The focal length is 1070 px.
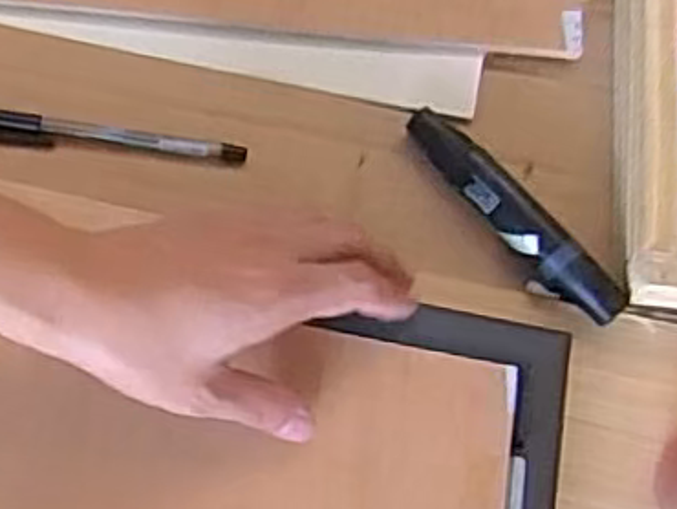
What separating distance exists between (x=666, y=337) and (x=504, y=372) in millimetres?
94

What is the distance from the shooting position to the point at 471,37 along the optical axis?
0.569 m

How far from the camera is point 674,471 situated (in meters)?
0.493

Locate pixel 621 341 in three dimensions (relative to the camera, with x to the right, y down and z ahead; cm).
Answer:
(13.2, 4.1, 54.0)

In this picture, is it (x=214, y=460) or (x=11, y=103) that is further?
(x=11, y=103)

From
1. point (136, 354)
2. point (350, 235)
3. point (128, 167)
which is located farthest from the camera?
point (128, 167)

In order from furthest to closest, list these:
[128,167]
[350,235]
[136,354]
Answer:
[128,167], [350,235], [136,354]

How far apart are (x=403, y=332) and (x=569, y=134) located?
0.472 feet

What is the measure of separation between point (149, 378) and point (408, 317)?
0.430 ft

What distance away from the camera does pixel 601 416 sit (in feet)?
1.729

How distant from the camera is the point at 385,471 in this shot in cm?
47.8

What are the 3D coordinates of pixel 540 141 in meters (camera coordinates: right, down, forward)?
(0.100, -0.057, 0.566)

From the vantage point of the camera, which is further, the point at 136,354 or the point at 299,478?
the point at 299,478

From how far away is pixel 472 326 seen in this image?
50.9cm

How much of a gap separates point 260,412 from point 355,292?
0.210 ft

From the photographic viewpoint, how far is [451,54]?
56.5 centimetres

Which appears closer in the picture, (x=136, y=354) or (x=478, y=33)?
(x=136, y=354)

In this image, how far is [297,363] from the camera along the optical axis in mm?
487

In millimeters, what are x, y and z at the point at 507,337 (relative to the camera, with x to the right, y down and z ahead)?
(76, 38, 510)

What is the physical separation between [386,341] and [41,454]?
16.4 centimetres

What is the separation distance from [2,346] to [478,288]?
0.753ft

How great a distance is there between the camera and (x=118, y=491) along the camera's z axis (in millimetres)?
458

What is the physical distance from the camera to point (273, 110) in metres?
0.550
